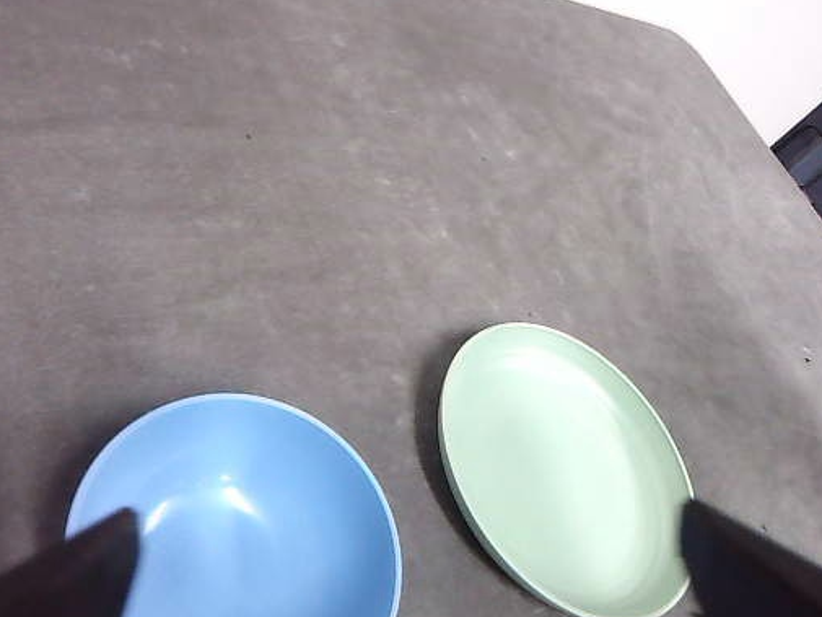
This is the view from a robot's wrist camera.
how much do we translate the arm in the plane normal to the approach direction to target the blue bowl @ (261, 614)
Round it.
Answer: 7 cm left / 16 cm down.
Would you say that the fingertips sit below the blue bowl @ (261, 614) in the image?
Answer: No.
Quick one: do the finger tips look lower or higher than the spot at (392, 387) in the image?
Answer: Lower.
